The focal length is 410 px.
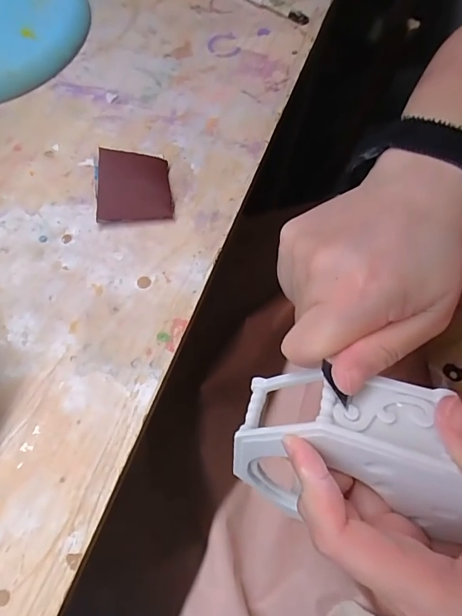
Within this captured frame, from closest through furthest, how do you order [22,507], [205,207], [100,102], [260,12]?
[22,507] → [205,207] → [100,102] → [260,12]

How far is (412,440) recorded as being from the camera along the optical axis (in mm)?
174

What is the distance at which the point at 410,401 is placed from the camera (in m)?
0.19

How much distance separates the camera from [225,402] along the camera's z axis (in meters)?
0.36

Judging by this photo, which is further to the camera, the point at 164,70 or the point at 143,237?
the point at 164,70

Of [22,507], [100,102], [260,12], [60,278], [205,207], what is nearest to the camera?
[22,507]

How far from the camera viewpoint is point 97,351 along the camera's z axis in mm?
218

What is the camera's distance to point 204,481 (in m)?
0.33

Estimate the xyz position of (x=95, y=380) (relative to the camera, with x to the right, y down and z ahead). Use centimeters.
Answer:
(-7.3, 3.8, 21.1)

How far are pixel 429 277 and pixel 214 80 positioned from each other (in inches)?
8.85

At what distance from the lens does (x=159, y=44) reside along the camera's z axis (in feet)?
1.04

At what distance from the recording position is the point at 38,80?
0.946 ft

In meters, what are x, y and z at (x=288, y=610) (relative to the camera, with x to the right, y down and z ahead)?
(0.036, 0.203, 0.290)

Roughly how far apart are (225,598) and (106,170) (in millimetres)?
291

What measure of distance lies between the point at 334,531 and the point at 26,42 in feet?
1.20

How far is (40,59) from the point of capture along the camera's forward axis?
0.952ft

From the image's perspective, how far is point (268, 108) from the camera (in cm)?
29.8

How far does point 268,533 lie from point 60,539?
170 millimetres

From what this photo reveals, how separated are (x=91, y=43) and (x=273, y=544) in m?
0.40

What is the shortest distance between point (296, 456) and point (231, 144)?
204 mm

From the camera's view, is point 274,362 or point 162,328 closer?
point 162,328

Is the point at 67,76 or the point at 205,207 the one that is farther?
the point at 67,76

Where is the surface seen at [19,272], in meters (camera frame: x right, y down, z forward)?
(-0.127, -0.021, 0.231)
